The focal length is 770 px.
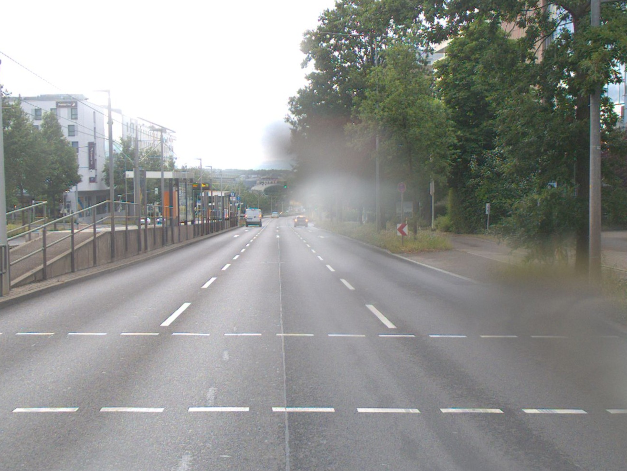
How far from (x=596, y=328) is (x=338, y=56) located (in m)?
34.0

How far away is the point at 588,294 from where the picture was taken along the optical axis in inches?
515

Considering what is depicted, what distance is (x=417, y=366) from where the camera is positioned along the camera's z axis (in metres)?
8.26

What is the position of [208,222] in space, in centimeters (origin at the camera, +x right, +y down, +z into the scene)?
(-789, -94, 5796)

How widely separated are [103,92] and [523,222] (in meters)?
13.9

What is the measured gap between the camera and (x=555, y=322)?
1195 centimetres

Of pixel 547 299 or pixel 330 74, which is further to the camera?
pixel 330 74

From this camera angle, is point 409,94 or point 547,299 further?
point 409,94

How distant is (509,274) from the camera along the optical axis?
18035 mm

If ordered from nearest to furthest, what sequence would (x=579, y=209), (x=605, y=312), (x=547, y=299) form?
(x=605, y=312) < (x=547, y=299) < (x=579, y=209)

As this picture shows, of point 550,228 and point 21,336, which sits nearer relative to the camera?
point 21,336

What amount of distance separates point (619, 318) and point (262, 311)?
5590 mm

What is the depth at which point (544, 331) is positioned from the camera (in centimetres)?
1095

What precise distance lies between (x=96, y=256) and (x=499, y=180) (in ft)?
104

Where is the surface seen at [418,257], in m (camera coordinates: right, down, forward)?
(4.01, 0.82, 29.72)

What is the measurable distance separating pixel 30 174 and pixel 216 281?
65674 millimetres

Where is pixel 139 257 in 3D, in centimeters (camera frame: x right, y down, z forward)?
(-623, 75, 2755)

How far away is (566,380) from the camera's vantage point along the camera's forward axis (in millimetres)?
7681

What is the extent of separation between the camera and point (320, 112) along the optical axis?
45546mm

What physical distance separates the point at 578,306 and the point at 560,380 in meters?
5.73

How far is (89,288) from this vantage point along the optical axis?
55.1 ft

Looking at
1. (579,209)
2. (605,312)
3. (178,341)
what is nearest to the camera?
(178,341)

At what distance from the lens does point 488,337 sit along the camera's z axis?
1029cm
